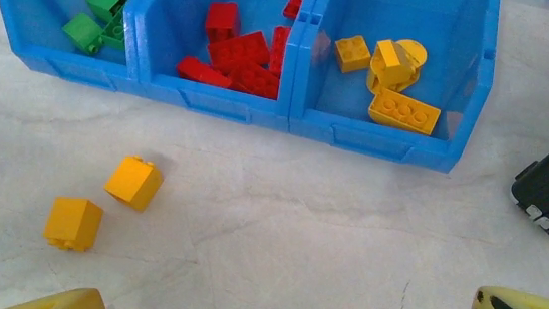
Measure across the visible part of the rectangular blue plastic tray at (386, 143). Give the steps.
True size ~ 46.3 cm
Edge pixels: (10, 45), (496, 45)
Apparent size = 496 - 10 = 486 px
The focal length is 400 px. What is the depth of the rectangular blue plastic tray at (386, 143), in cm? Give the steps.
Depth = focal length * true size / apparent size = 400 * 46.3 / 486 = 38.1 cm
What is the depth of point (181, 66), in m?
0.418
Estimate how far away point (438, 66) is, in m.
0.439
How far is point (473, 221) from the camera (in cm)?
36.5
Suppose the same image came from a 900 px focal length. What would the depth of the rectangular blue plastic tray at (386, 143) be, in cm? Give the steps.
Depth = focal length * true size / apparent size = 900 * 46.3 / 486 = 85.7 cm
